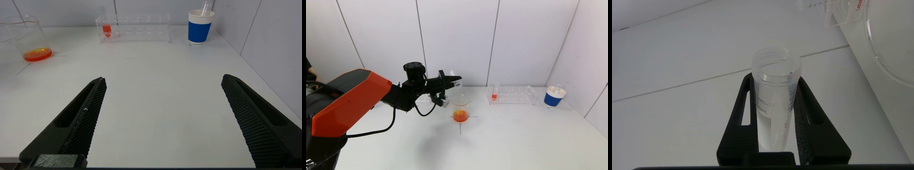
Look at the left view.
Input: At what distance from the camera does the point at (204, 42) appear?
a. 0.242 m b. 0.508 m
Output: b
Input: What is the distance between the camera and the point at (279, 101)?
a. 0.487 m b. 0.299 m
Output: b
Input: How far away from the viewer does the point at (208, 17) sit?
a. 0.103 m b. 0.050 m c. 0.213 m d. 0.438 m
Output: d
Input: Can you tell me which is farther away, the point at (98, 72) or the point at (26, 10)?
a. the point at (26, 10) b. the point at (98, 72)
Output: a
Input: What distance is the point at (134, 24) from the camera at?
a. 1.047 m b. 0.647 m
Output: b
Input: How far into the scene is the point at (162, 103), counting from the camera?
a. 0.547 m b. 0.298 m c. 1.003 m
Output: b
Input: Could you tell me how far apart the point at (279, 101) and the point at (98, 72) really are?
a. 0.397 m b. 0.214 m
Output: a
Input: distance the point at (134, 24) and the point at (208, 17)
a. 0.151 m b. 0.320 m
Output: b
